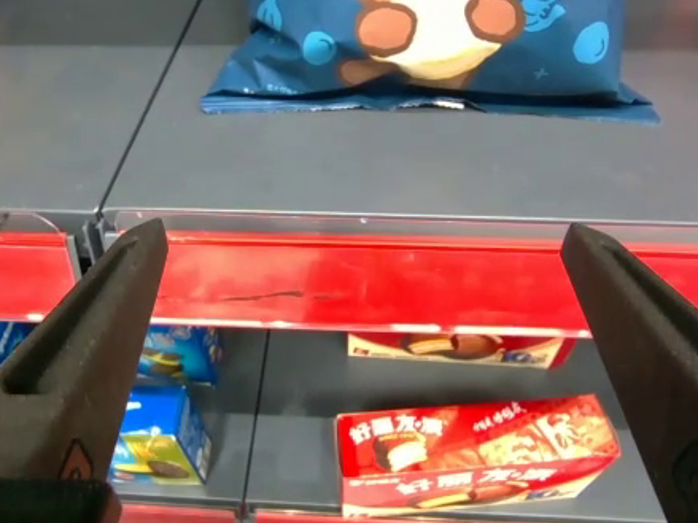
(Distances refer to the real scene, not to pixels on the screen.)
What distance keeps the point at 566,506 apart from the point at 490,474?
12.8 centimetres

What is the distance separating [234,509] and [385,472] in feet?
0.589

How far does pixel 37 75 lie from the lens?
27.6 cm

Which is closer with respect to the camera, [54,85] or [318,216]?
[318,216]

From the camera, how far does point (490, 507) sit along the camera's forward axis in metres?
0.527

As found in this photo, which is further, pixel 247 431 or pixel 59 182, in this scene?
pixel 247 431

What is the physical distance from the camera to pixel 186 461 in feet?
1.603

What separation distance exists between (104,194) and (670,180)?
242 mm

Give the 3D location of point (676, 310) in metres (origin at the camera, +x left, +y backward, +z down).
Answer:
(-0.058, -0.094, 0.009)

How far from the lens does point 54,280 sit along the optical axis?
216 mm

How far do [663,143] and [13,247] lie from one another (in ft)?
0.946

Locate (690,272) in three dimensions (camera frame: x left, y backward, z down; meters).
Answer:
(-0.135, -0.209, 0.004)

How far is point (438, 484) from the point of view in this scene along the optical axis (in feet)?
1.543

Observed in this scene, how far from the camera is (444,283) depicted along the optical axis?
21.2 centimetres

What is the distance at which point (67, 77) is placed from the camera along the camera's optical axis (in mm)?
276

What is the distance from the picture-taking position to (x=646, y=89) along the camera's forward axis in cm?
27.0

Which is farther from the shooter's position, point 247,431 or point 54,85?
point 247,431

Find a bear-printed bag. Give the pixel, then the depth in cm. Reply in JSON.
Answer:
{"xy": [438, 15], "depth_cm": 21.2}
